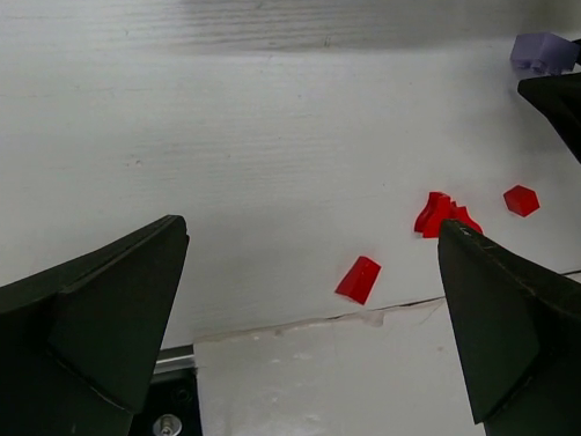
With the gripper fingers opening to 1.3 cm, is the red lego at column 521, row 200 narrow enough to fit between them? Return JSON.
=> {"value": false}
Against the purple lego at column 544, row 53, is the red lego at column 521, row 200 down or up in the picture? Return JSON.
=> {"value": "down"}
